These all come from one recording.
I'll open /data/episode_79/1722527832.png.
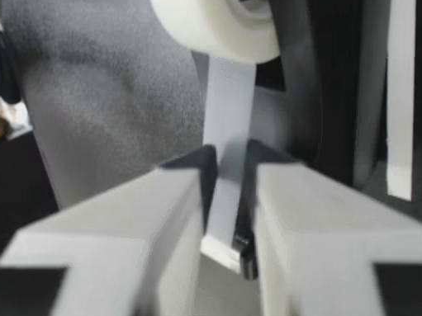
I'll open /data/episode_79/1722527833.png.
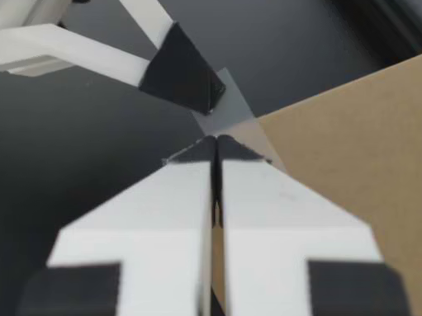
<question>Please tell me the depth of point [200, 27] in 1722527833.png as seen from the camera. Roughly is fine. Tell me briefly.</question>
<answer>0.38m, roughly.</answer>
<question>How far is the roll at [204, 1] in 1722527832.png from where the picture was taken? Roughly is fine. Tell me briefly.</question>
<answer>0.13m, roughly.</answer>
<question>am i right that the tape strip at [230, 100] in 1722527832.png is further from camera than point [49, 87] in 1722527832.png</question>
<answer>Nope.</answer>
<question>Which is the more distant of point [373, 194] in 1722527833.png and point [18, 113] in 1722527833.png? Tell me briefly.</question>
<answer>I'd go with point [18, 113] in 1722527833.png.</answer>
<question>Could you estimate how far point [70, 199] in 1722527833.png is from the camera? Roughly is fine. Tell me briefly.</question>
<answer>0.31m.</answer>
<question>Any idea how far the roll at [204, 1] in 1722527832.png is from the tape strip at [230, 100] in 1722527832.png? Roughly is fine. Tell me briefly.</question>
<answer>Approximately 0.03m.</answer>
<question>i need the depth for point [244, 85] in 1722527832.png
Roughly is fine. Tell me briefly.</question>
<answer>Its depth is about 0.15m.</answer>
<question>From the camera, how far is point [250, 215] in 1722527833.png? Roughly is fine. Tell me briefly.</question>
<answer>Maybe 0.07m.</answer>
